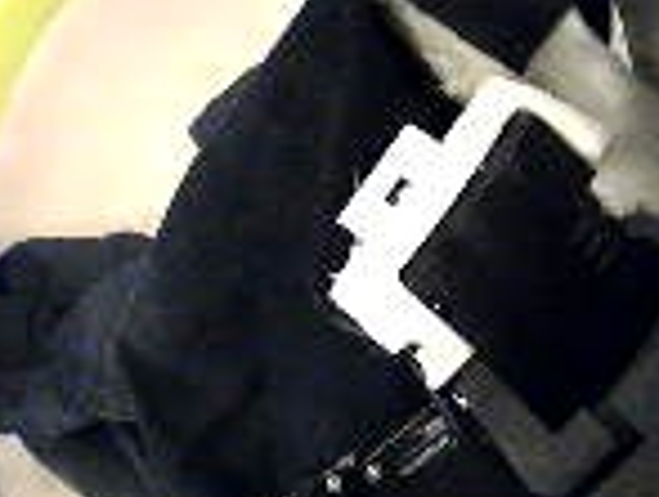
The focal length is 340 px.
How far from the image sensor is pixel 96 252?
17.7 centimetres

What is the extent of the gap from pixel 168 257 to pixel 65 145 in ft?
0.743

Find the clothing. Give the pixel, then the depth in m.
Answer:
(199, 302), 0.101 m

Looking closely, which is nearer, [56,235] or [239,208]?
[239,208]

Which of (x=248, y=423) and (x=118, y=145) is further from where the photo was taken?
(x=118, y=145)

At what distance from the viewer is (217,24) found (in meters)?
0.184

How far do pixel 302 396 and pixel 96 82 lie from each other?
28.0cm

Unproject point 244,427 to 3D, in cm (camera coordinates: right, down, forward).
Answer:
(-2.7, 6.3, 10.6)

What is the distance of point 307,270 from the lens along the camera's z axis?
105 millimetres

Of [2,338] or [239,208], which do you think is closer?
[239,208]

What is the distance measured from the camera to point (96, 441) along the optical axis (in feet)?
0.469

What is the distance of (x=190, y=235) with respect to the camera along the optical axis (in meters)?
0.098

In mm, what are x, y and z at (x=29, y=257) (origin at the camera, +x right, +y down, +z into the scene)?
(-228, 4, 193)

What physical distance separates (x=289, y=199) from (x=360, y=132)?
0.031m

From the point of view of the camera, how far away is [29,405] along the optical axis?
12.7cm

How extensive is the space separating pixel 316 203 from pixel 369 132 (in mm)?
28

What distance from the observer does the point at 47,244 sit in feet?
0.632

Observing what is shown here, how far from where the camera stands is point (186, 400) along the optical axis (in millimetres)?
100
